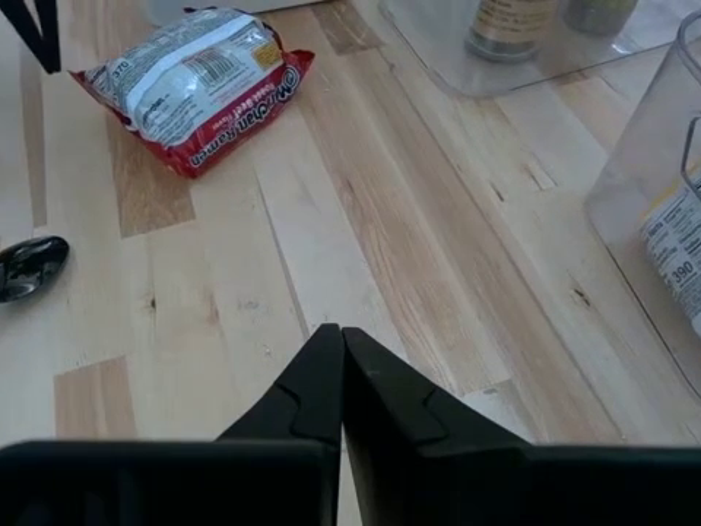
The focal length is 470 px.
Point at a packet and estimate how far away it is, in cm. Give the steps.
Location: (199, 86)
Endpoints: (158, 31), (258, 130)
Size in the image = √((258 − 158)² + (130 − 31)²) = 141 px
Real size ≈ 8.9 cm
Depth = focal length × real size ÷ size in the image = 470 × 8.9 ÷ 141 = 29.7 cm
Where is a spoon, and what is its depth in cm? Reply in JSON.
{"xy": [27, 265], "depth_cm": 26.4}
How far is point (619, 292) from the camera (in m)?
0.25
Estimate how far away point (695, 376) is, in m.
0.23
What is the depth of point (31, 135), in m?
0.33
